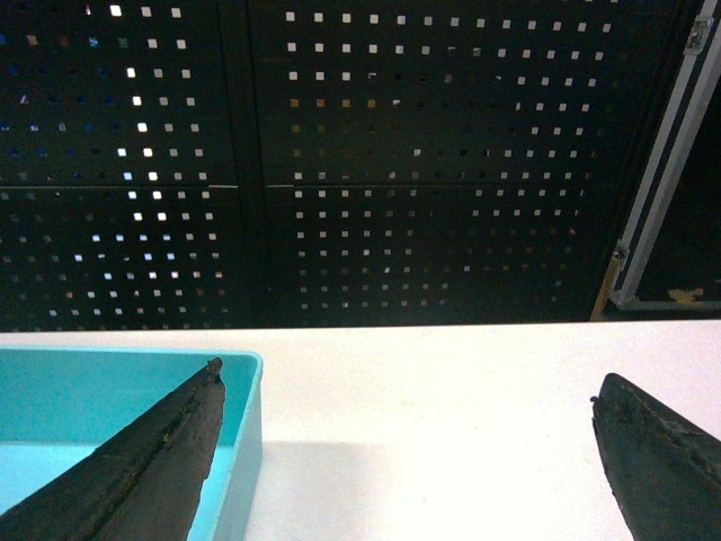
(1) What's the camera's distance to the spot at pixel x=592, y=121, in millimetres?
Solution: About 729 millimetres.
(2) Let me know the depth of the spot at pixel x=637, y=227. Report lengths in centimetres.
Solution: About 85.5 centimetres.
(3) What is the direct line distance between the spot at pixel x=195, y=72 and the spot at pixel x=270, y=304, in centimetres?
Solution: About 40.6 centimetres.
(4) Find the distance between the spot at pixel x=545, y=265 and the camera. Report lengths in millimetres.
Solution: About 861 millimetres.
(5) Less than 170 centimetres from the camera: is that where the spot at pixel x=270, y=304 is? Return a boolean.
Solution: True
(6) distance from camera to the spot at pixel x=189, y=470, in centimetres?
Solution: About 8.5 centimetres.
